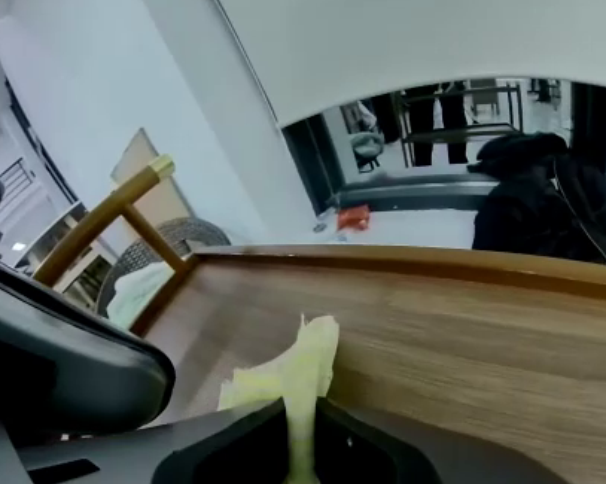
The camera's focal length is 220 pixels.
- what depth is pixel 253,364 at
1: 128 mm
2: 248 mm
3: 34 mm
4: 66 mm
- 1
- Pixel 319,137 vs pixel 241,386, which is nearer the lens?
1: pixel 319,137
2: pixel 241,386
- 2
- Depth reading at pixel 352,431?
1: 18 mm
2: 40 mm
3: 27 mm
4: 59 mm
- 4
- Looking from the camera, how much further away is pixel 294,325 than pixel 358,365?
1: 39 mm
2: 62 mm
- 1
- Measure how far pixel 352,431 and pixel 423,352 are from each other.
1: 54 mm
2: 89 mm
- 1
